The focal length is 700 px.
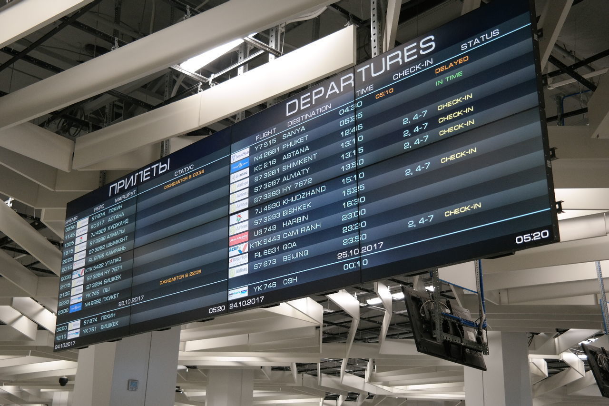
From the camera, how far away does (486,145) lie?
461cm

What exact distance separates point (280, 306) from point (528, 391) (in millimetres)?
5808

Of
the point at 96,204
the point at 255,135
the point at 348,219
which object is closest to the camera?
the point at 348,219

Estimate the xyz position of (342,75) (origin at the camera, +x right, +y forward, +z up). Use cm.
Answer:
(32, 583, 105)

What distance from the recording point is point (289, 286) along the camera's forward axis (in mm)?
5535

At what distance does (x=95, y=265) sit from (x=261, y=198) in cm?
261

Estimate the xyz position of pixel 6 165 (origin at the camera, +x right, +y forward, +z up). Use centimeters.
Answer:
(-368, 871, 46)

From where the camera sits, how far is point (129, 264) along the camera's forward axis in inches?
286

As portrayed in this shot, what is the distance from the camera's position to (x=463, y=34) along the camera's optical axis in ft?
16.4

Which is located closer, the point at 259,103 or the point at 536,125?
the point at 536,125

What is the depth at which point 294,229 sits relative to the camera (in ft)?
18.7

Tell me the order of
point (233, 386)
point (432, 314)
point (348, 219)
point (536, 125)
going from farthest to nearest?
point (233, 386)
point (432, 314)
point (348, 219)
point (536, 125)

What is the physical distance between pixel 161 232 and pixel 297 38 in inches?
134

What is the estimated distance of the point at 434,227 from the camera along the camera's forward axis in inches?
185

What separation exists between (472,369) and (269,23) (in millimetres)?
11923

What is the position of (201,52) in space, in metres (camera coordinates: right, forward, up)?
(-0.91, 6.24, 1.33)

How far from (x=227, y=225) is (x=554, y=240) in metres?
3.14

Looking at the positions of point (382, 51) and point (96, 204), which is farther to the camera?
point (96, 204)

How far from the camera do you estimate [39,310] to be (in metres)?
16.3

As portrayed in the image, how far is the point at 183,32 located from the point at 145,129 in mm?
1768

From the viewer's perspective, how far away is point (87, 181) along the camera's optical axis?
9461mm

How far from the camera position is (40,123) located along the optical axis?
10789mm
